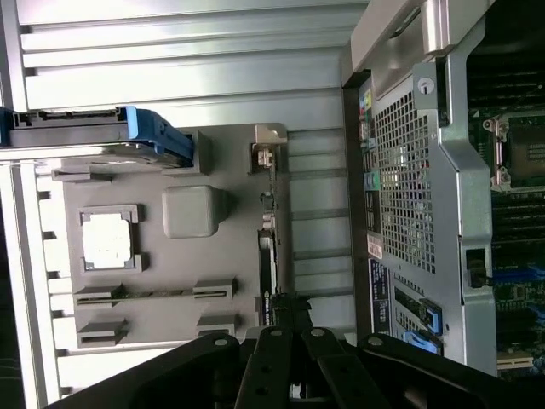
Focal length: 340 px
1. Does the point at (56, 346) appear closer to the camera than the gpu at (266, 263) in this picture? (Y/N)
N
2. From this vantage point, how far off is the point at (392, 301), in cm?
The camera is 30.4 cm from the point at (392, 301).
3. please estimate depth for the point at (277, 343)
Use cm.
Maybe 9.8 cm.
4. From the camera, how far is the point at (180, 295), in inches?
Estimated at 12.2 in.
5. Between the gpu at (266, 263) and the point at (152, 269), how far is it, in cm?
Around 13.4 cm, point to point.
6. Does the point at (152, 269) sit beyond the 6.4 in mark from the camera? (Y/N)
Y
